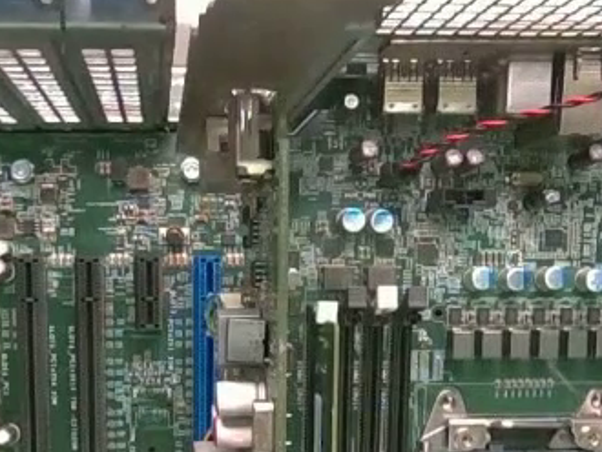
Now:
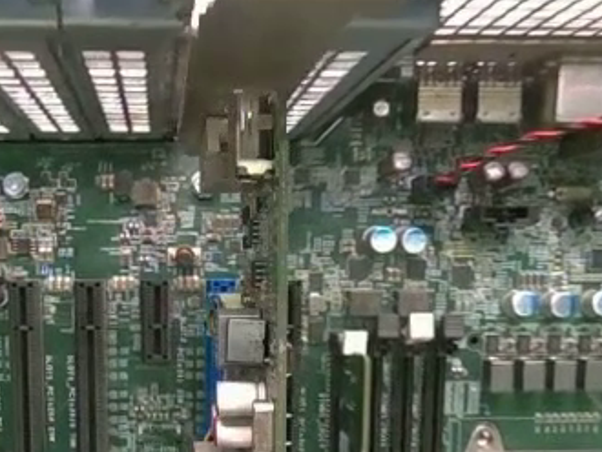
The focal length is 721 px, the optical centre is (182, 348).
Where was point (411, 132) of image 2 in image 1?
[379, 122]
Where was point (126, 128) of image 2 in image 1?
[121, 119]
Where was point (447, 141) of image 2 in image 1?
[413, 131]
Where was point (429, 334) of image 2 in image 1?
[394, 304]
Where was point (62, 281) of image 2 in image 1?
[64, 258]
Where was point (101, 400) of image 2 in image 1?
[99, 366]
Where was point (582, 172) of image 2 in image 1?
[535, 159]
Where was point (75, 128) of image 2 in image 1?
[76, 119]
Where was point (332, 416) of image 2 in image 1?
[309, 381]
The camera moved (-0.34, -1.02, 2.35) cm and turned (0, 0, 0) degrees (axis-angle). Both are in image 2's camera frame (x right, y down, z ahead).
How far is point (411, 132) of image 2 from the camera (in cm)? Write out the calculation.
In image 1: (379, 122)
Lens distortion: small
Without the rotation = (379, 122) rotated by (0, 0, 0) degrees = (379, 122)
Disparity in x = 379 − 411 = -32 px
Pixels from centre = 379 − 182 = 197 px
Depth = (focal length × move right − pixels from centre × move ahead) ÷ disparity = (721 × (-0.34) − 197 × 2.35) ÷ (-32) = (-245.14 − 462.95) ÷ (-32) = -708.09 ÷ (-32) = 22.1 cm
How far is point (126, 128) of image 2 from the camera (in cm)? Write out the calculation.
In image 1: (121, 119)
Lens distortion: small
Without the rotation = (121, 119) rotated by (0, 0, 0) degrees = (121, 119)
Disparity in y = 119 − 128 = -9 px, too small to triangulate
Depth ≈ 20.3 cm
